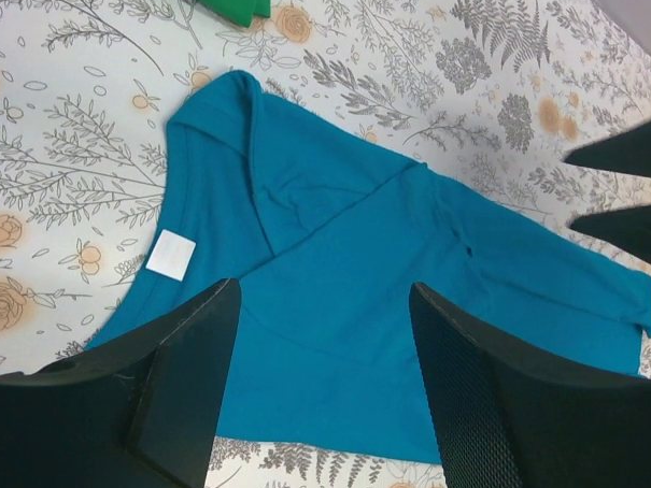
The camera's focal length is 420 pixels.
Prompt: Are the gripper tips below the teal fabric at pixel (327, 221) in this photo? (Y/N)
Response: Y

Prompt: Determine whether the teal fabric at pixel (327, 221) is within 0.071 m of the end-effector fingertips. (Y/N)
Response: N

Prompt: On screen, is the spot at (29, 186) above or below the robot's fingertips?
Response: above

